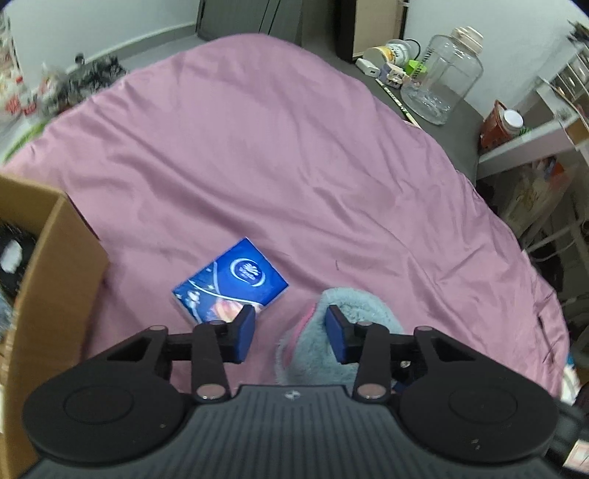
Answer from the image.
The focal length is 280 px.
Is the surface at (231, 208) nearer than 40 centimeters to the camera or not? Return JSON. Answer: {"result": true}
Is the distance from the camera to the surface at (313, 297) smaller than the distance from the camera to the surface at (524, 230)? Return JSON. Answer: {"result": true}
How far away does the surface at (351, 13) sit from the point where this was shot (centimeters)? Return JSON. Answer: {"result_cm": 39.1}
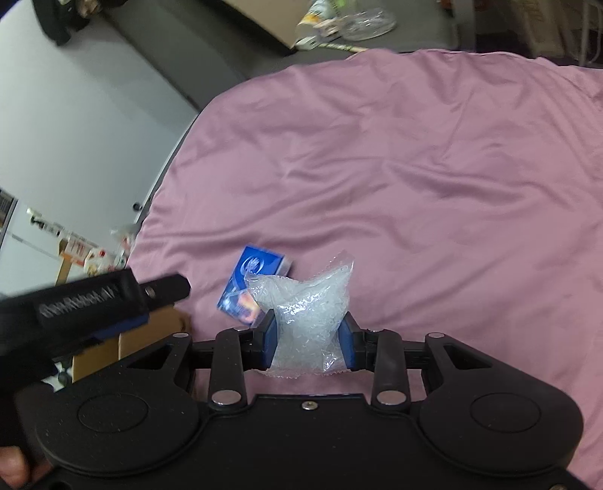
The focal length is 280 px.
Is the surface at (482, 213) nearer than 30 centimeters to the camera or not? Return JSON. Answer: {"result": true}
Is the distance from the camera to the surface at (279, 100) smaller than the distance from the camera to the surface at (109, 165)? Return JSON. Answer: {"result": true}
How far away does the surface at (92, 258) sit from the point where this was shot (centimeters)? Return JSON. Answer: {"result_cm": 115.2}
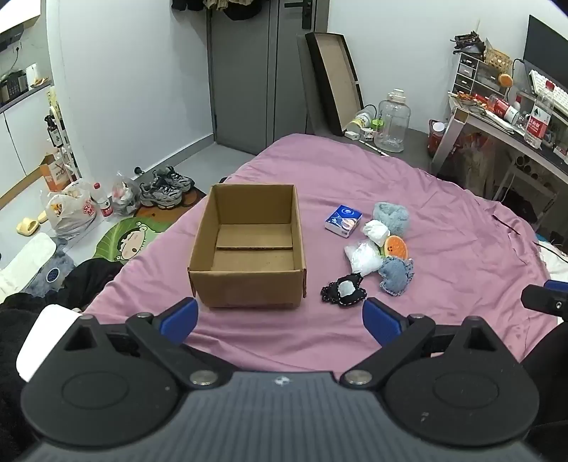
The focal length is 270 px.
Is the surface at (80, 322) nearer than 4 centimeters to the camera or not? Return JSON. Answer: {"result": false}
Is the distance from the camera to the surface at (261, 12) smaller than the distance from the camera to the surface at (221, 304)? Return JSON. Answer: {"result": false}
How far away does the surface at (173, 62) sit from the point where this was shot (centimeters)? Return JSON. Answer: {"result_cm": 117.5}
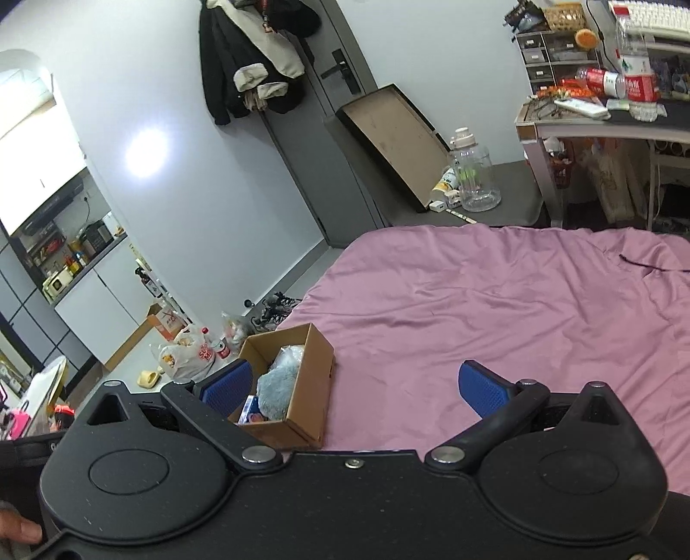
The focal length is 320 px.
Is the surface at (224, 436) nearer than 3.5 centimeters to the camera or not? Return JSON. Answer: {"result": false}
Is the distance from the camera to the surface at (131, 160) smaller than the distance from the camera to the surface at (286, 25)? Return JSON. Answer: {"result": false}
How far away does the surface at (123, 319) sit from the point where this was shot (centimeters)? Return JSON. Answer: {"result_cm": 212.0}
